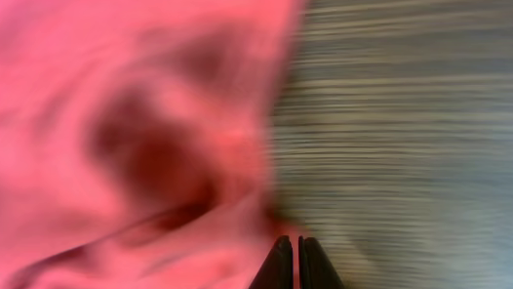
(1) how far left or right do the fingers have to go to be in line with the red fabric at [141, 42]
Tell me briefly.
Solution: 6.3 cm left, approximately.
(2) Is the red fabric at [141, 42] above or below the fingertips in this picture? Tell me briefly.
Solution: In the picture, the red fabric at [141, 42] is above the fingertips.
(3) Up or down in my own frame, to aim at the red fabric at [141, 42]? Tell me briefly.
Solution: In the picture, up.
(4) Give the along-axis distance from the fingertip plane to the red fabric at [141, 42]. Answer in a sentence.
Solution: I'd say 5.4 cm.
